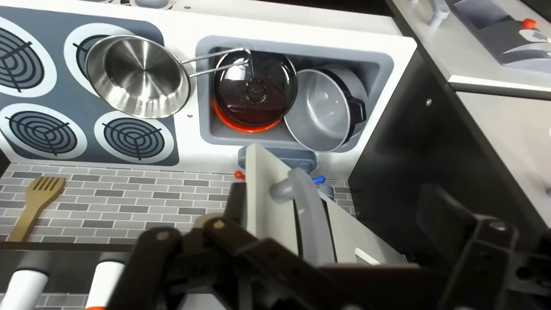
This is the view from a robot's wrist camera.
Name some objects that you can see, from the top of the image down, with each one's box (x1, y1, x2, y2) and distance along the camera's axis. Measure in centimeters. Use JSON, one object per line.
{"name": "grey cooking pot", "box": [86, 35, 251, 118], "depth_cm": 40.5}
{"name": "dark glass pot lid", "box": [213, 51, 297, 127], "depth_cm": 44.3}
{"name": "grey cooking pot", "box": [284, 65, 370, 153], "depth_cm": 50.1}
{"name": "orange pot", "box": [212, 99, 281, 133], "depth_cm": 48.8}
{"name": "wooden spatula", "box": [7, 177, 65, 242], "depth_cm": 48.4}
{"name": "white bottle", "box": [0, 251, 52, 310], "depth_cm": 33.4}
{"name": "white bottle", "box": [85, 261, 124, 310], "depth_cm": 32.8}

